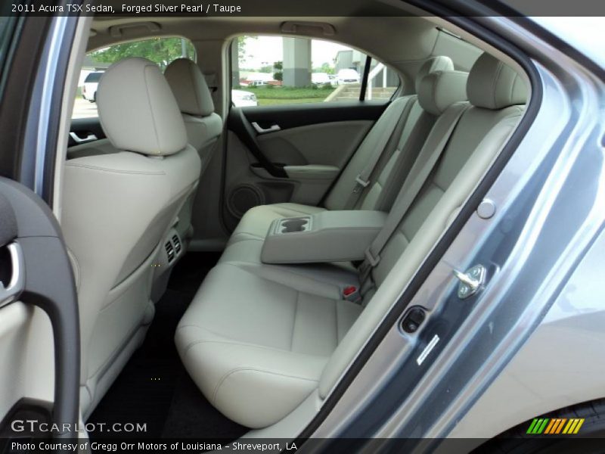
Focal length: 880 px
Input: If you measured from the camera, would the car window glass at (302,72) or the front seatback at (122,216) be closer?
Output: front seatback
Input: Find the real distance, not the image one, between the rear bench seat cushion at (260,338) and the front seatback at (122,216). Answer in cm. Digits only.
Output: 49
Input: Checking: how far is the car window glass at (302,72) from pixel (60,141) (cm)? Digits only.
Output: 204
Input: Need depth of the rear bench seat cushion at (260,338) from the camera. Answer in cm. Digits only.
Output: 226
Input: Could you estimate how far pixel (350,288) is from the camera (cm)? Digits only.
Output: 268
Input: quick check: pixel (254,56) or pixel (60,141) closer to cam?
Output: pixel (60,141)
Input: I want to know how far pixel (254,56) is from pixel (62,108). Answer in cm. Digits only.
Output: 196
